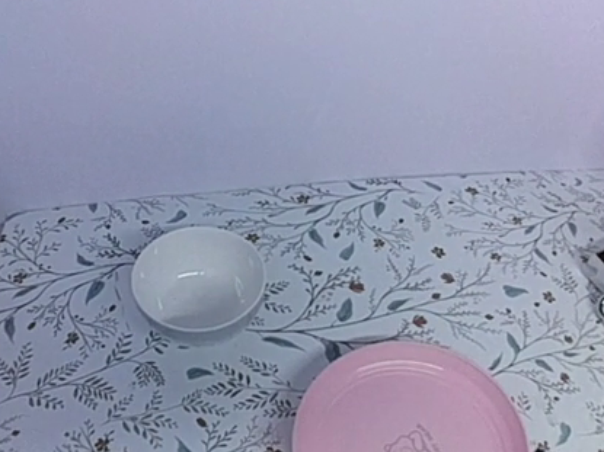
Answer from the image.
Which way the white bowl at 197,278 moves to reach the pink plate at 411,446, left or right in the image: right.
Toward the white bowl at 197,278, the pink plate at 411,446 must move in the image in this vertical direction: up.
